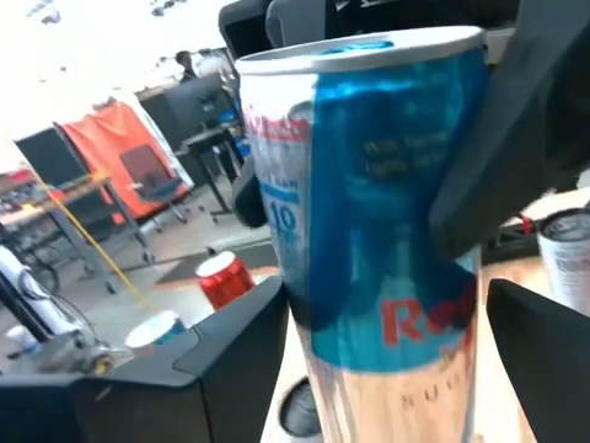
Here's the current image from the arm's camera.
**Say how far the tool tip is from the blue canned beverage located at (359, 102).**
approx. 59 mm

